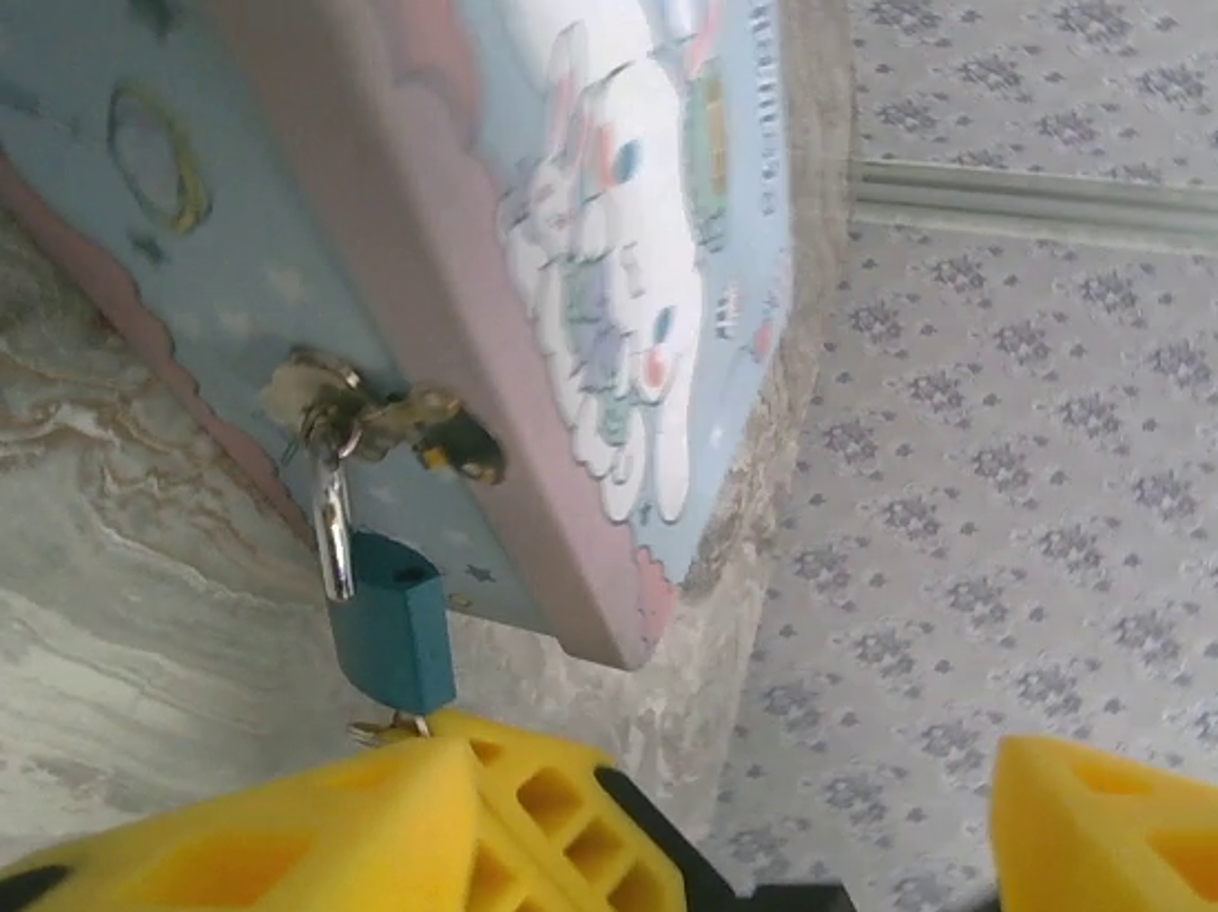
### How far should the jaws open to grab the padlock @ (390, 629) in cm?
1.9 cm.

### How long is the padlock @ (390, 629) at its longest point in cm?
3.1 cm.

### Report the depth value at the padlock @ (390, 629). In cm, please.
13.6 cm.

